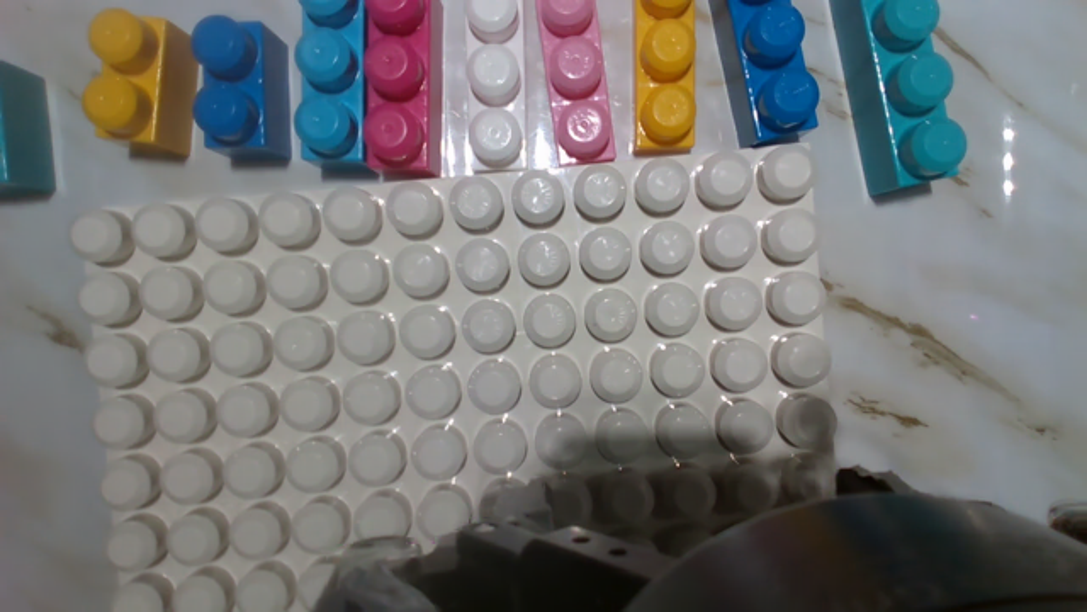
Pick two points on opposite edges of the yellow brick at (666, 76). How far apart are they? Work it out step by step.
Physical span: about 3.1 cm
Opposite edges: (634, 76), (693, 76)
Span in pixels = 693 - 634 = 59 px
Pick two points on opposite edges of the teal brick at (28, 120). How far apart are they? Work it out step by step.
Physical span: about 6.6 cm
Opposite edges: (28, 72), (28, 196)
Span in pixels = 196 - 72 = 124 px
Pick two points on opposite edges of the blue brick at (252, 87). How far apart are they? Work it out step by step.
Physical span: about 4.2 cm
Opposite edges: (202, 89), (287, 87)
Span in pixels = sqrt((287 - 202)^2 + (89 - 87)^2) = 85 px
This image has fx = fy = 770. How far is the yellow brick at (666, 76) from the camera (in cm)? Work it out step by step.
Distance from the camera = focal length * physical span / span in pixels = 770 * 3.1 / 59 = 40.5 cm
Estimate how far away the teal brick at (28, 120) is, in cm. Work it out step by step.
Distance from the camera = focal length * physical span / span in pixels = 770 * 6.6 / 124 = 41.0 cm
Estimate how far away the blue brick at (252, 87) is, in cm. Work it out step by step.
Distance from the camera = focal length * physical span / span in pixels = 770 * 4.2 / 85 = 38.0 cm
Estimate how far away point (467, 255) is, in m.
0.388
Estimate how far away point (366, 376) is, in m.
0.392
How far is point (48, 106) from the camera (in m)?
0.421
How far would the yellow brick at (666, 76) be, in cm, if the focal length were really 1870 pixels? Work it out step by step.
Distance from the camera = focal length * physical span / span in pixels = 1870 * 3.1 / 59 = 98.3 cm
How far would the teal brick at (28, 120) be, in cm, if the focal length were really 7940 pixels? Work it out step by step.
Distance from the camera = focal length * physical span / span in pixels = 7940 * 6.6 / 124 = 422.6 cm
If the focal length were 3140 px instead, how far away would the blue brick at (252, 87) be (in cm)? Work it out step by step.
Distance from the camera = focal length * physical span / span in pixels = 3140 * 4.2 / 85 = 155.2 cm
